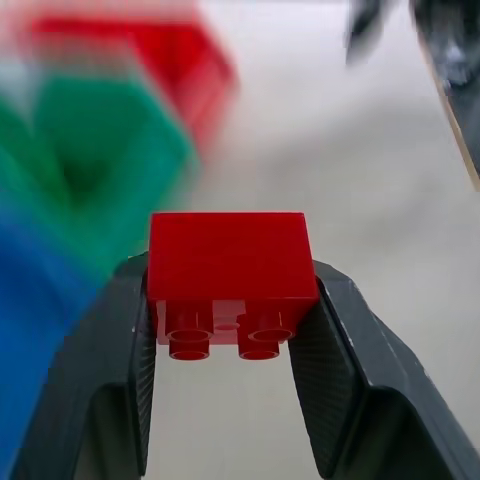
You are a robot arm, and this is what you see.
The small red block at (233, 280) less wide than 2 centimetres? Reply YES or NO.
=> NO
